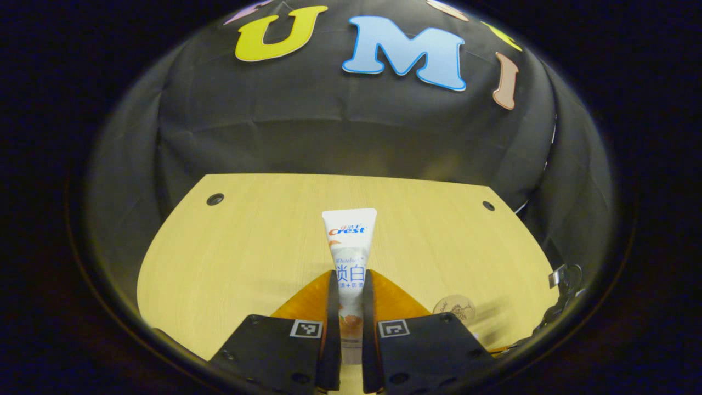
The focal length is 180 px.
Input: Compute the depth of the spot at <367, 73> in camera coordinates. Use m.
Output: 0.39
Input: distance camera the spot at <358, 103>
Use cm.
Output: 45
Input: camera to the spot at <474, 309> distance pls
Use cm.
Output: 20
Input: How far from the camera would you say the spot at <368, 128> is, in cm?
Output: 51
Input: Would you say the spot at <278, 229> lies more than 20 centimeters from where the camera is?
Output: Yep.
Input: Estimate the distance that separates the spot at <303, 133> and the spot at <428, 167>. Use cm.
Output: 46
